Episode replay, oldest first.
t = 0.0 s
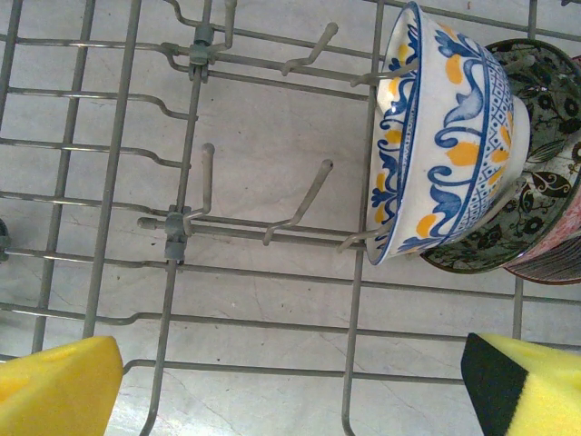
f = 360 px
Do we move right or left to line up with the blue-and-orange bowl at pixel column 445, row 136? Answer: Right.
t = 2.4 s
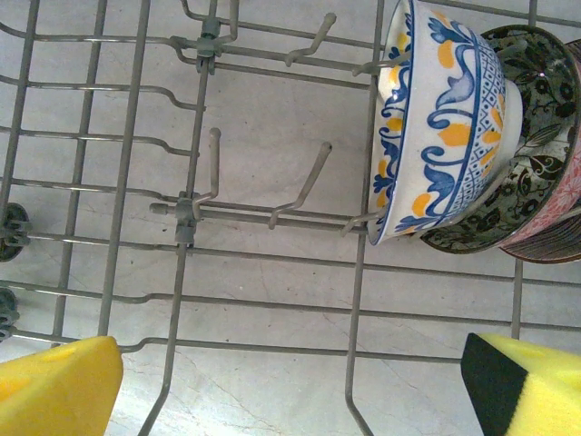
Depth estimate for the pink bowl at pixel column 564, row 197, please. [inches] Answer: Roughly 5.9 inches.
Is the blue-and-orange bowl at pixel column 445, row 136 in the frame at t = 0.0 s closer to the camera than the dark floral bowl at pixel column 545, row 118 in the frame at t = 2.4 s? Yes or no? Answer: Yes.
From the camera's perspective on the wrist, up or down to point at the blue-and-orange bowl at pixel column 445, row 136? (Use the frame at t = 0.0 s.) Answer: Up.
